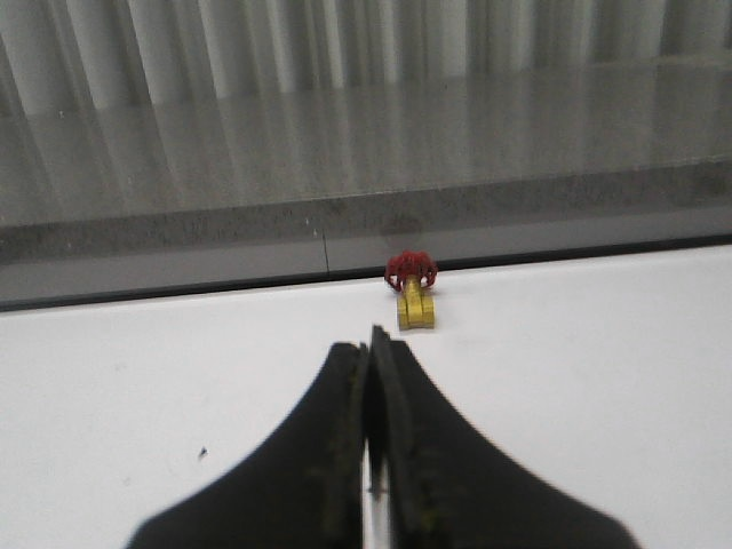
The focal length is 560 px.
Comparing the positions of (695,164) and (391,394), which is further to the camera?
(695,164)

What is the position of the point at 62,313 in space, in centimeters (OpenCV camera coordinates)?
(-32.4, 6.9, 60.2)

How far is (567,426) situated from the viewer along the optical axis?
38.6cm

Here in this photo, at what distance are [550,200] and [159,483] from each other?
16.86 inches

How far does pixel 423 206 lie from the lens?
57.1 centimetres

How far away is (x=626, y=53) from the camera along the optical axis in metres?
1.053

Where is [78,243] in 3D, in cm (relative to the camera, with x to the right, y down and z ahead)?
(-29.7, -0.6, 58.2)

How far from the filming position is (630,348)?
455 mm

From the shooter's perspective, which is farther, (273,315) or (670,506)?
(273,315)

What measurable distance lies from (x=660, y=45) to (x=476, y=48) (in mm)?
339

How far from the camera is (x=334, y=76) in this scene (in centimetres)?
104.0

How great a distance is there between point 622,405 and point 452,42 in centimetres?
79.2

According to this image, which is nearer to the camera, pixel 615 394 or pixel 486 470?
pixel 486 470

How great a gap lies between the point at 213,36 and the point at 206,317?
0.683m

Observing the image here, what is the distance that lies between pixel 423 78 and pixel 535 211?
0.571 meters

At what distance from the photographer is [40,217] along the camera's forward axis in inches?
22.98

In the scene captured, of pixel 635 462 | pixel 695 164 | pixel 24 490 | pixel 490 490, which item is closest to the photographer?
pixel 490 490

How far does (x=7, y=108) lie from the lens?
111.1cm

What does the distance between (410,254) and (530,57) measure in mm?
669

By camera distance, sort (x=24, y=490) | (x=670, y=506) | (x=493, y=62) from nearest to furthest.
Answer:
(x=670, y=506)
(x=24, y=490)
(x=493, y=62)

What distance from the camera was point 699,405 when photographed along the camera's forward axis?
38.9 centimetres

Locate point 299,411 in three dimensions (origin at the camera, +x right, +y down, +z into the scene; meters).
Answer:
(-0.011, 0.026, 0.090)

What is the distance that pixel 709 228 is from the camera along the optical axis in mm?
588
